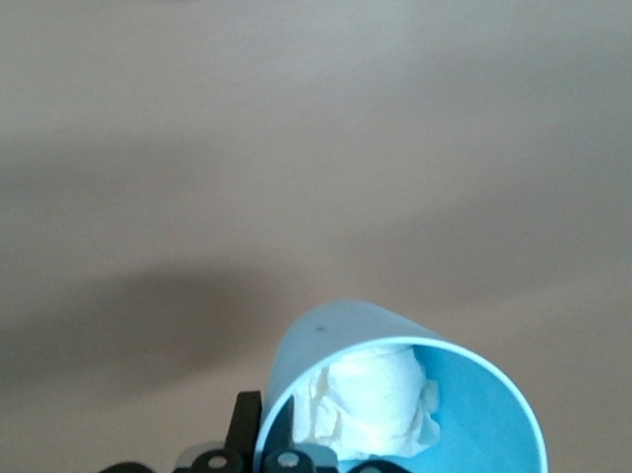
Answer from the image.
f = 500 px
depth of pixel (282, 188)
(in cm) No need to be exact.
About 29 centimetres from the camera.
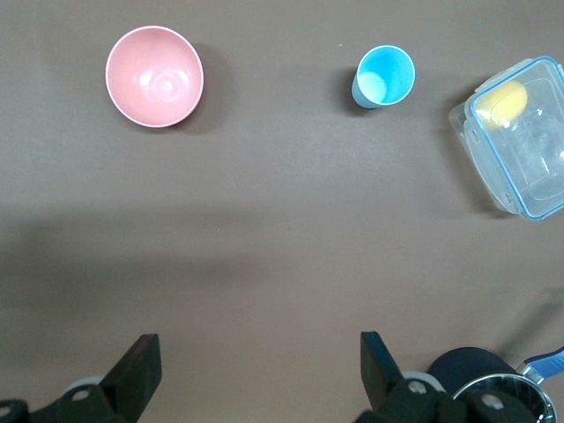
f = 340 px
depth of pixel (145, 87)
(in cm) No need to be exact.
About 51 centimetres from the camera.
